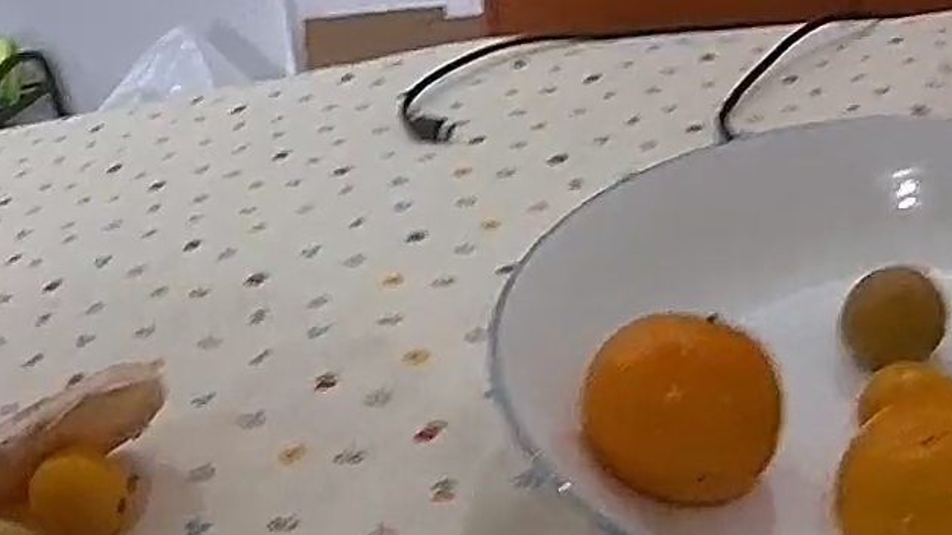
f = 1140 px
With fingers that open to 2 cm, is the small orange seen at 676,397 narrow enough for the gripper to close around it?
no
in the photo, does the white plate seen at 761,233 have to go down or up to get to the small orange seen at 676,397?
down
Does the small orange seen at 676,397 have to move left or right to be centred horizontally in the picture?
left
